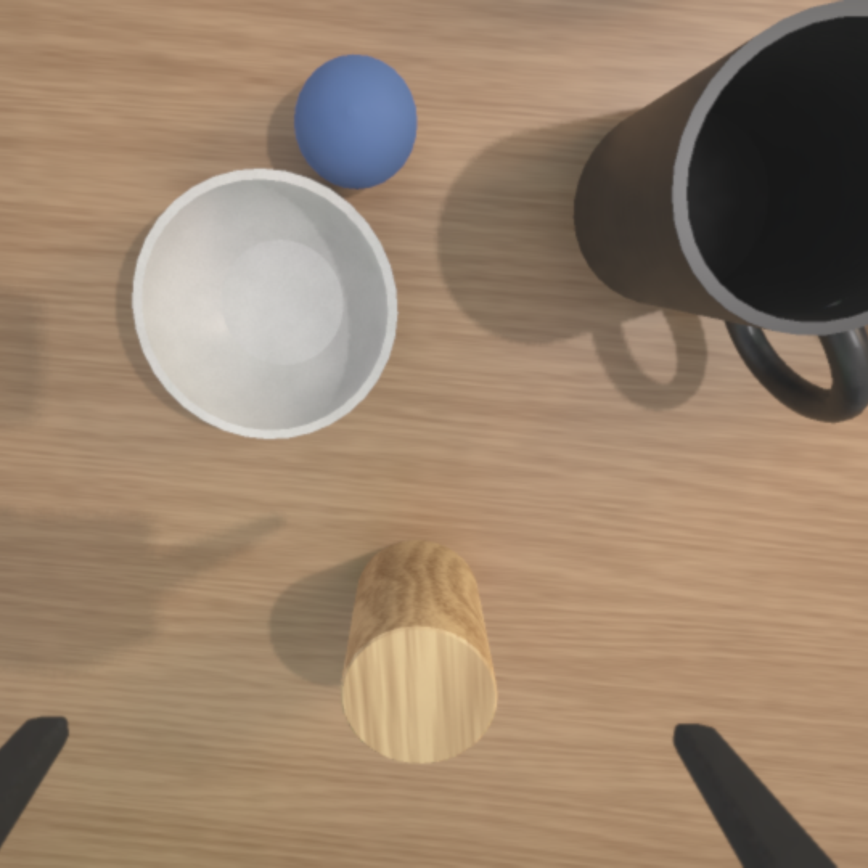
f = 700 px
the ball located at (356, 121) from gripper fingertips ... 0.17 m.
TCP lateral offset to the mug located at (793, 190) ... Right by 0.14 m.
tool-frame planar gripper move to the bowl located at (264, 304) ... Left by 0.04 m, up by 0.05 m.
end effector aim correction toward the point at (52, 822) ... Left by 0.15 m, down by 0.19 m.
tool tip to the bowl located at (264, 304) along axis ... 0.17 m.
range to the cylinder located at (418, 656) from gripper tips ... 0.12 m.
